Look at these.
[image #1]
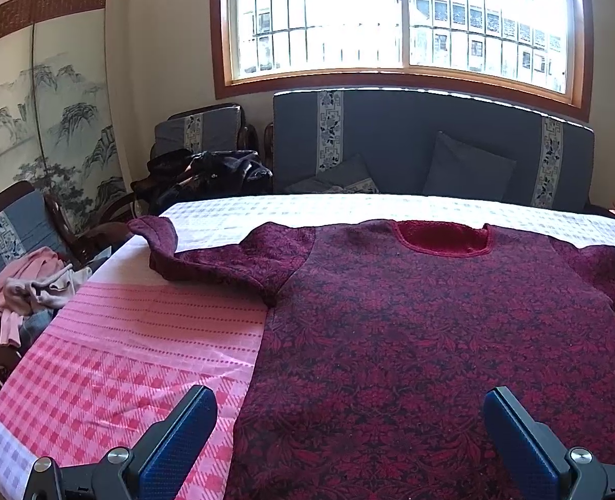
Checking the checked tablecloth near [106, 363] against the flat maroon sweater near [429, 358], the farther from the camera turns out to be the checked tablecloth.
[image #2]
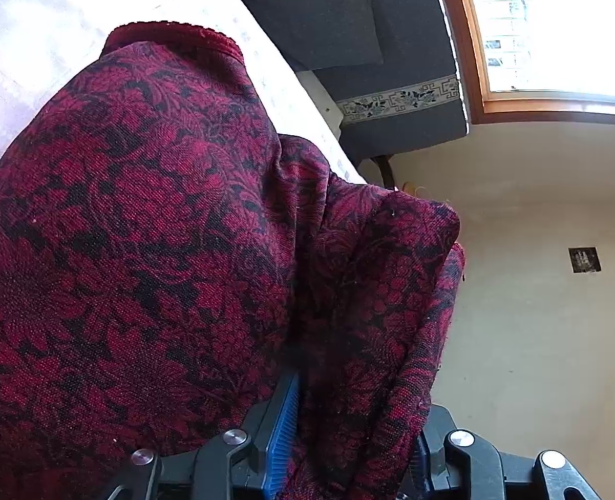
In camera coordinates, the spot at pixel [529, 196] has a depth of 1514 millimetres.
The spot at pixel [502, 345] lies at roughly 1320 millimetres from the camera.
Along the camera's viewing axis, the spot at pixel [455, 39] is 928 millimetres out.
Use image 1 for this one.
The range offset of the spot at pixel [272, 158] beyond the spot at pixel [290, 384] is 1228 millimetres.
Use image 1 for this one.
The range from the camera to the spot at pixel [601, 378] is 178 millimetres.
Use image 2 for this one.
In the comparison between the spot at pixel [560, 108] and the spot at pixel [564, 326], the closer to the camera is the spot at pixel [560, 108].
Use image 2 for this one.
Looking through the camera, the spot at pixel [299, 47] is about 830 millimetres away.
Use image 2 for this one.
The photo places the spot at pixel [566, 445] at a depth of 890 millimetres.
